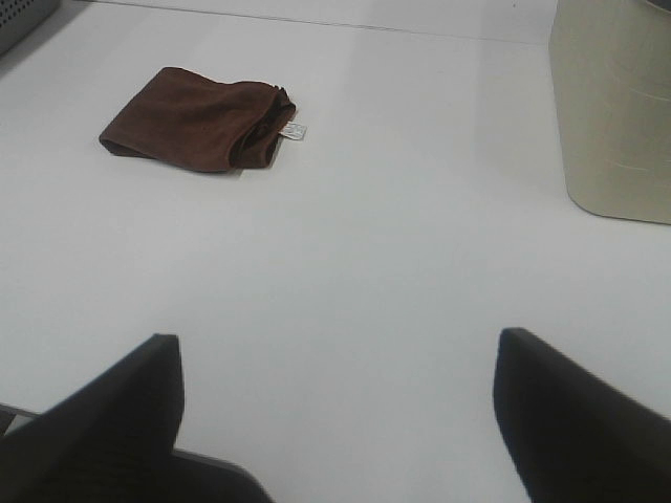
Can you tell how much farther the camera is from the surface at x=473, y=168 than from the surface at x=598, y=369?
14.9 centimetres
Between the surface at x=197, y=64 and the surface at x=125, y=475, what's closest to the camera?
The surface at x=125, y=475
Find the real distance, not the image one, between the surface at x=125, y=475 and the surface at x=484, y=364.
34.2 centimetres
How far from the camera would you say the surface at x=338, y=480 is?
34.3 centimetres
